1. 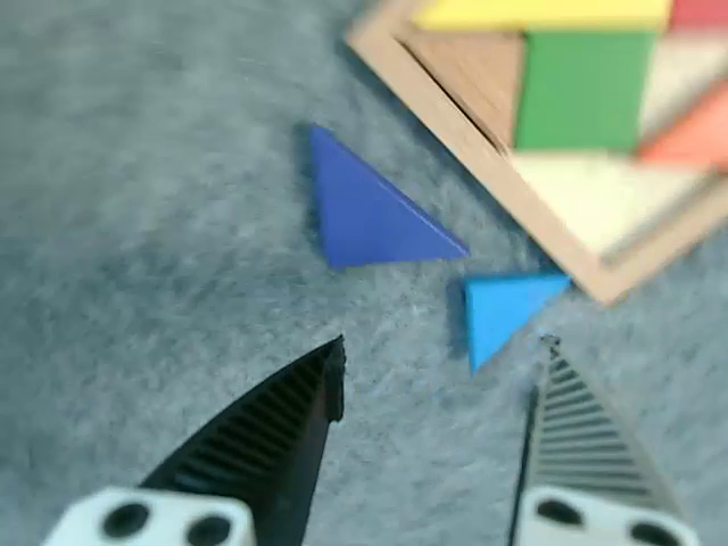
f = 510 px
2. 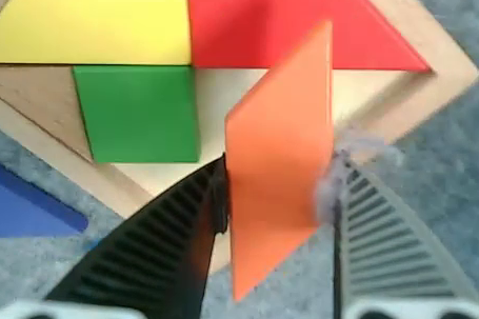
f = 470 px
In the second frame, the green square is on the left.
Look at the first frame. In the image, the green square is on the right.
